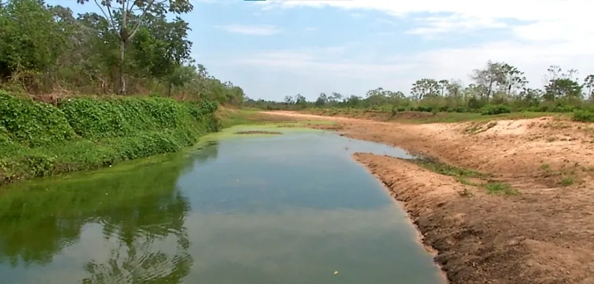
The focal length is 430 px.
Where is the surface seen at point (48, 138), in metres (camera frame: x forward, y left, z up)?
(14.02, 8.08, 0.12)

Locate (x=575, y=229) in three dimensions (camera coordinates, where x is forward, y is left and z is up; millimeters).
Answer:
(6562, -4243, -1333)

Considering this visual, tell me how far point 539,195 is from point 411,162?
773cm

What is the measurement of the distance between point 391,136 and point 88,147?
20891mm

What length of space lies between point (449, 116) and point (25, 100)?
32443 mm

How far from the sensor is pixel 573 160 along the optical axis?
1187 cm

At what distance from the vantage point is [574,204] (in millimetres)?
7949

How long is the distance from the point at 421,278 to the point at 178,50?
87.1ft

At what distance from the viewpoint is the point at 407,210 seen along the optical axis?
1028 cm

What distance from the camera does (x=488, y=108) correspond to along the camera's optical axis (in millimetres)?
34406

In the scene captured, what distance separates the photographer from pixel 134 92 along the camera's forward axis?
27031 mm

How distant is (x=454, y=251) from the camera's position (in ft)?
23.1

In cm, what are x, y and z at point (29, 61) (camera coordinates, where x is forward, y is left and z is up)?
(1617, 1005, 304)

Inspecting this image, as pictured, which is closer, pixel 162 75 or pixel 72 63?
pixel 72 63

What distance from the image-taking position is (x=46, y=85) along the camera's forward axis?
16453 millimetres

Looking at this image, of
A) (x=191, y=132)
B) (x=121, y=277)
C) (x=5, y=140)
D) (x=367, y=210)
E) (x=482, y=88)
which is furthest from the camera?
(x=482, y=88)

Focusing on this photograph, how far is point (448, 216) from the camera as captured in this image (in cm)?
846

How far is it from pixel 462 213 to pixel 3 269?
795 centimetres

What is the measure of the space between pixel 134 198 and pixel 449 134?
65.0 feet

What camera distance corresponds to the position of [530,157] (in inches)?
532

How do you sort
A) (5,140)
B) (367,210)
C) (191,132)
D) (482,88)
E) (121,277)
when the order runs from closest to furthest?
(121,277)
(367,210)
(5,140)
(191,132)
(482,88)

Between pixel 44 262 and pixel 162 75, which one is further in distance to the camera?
pixel 162 75

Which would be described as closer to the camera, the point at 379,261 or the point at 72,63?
the point at 379,261
